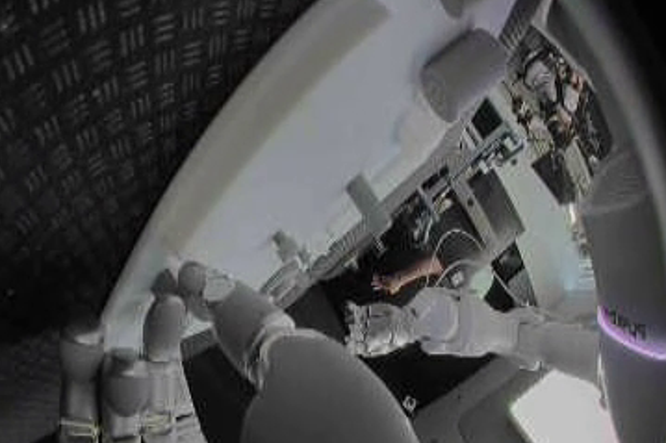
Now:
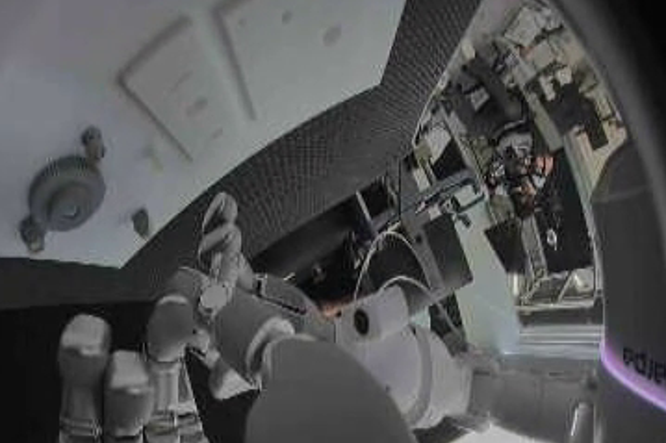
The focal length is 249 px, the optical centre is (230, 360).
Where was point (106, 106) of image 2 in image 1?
[313, 236]
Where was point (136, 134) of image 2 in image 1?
[317, 240]
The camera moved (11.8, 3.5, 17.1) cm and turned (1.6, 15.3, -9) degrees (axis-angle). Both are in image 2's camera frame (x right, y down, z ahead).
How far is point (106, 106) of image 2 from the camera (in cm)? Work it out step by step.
Same point in image 1: (313, 236)
Lens distortion: too large to triangulate
Depth by eye ≈ 11.7 cm
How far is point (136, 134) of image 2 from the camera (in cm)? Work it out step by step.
Same point in image 1: (317, 240)
Lens distortion: too large to triangulate
Depth by eye ≈ 15.1 cm
